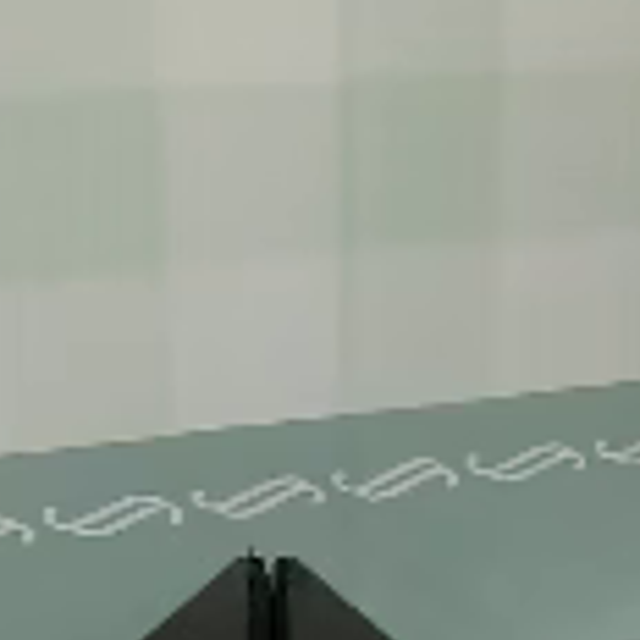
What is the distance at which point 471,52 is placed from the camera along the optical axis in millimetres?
303

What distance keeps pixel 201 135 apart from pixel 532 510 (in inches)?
5.13

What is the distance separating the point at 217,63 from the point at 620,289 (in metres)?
0.116

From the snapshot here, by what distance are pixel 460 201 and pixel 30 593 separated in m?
0.136

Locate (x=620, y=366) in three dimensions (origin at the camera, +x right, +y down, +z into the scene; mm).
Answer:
(76, 12, 336)

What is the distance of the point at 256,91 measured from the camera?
29.1 centimetres

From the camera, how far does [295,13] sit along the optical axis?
11.36 inches

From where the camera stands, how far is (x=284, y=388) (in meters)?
0.312

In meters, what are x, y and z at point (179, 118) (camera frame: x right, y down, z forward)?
(-0.030, -0.043, 0.287)

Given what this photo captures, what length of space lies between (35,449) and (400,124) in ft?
0.362

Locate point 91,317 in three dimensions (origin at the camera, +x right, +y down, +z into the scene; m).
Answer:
(-0.051, -0.001, 0.294)

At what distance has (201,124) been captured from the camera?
11.38 inches

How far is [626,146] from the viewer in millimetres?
320

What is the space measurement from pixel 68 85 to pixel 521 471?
14.7 cm

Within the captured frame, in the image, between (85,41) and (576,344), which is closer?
(85,41)

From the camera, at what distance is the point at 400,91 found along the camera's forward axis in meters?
0.300

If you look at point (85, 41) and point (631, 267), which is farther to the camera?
point (631, 267)

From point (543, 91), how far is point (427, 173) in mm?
33

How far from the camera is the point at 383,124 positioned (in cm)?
30.1

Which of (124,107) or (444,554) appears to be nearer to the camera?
(124,107)

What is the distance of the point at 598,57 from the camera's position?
312 millimetres
